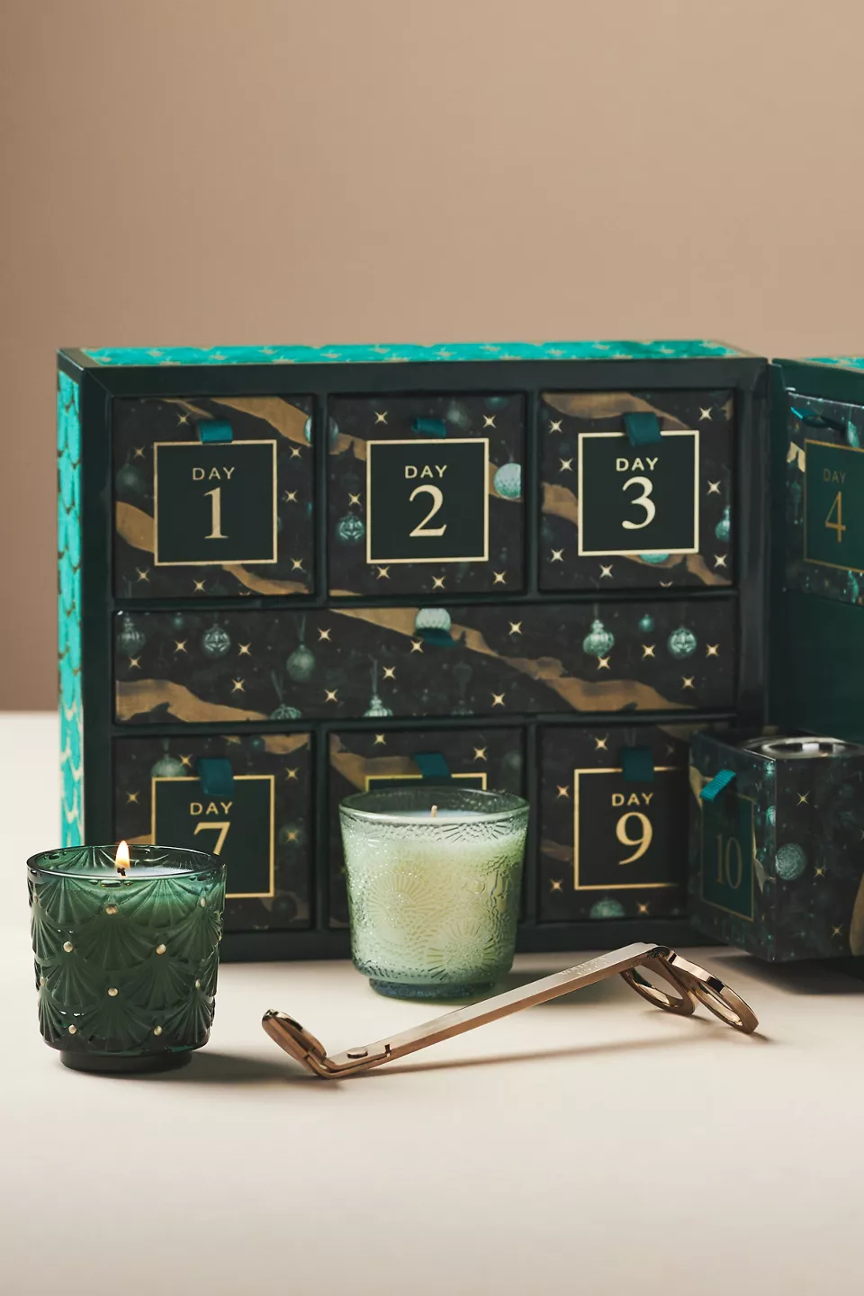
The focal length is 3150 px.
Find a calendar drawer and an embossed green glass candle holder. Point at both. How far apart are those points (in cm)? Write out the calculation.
Calendar drawer: pixel (427, 661), depth ~ 124.4 cm
Embossed green glass candle holder: pixel (126, 953), depth ~ 106.2 cm
Offset across the image ~ 14.0 cm
Depth offset = 124.4 - 106.2 = 18.2 cm
Straight-line distance = sqrt(offset across the image**2 + depth offset**2) = sqrt(14.0**2 + 18.2**2) = 23.0 cm
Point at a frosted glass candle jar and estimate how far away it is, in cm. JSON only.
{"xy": [433, 888], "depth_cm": 115.8}
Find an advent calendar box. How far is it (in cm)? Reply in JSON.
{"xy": [410, 607], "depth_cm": 124.1}
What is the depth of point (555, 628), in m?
1.25
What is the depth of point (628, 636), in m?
1.26
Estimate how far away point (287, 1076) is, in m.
1.08
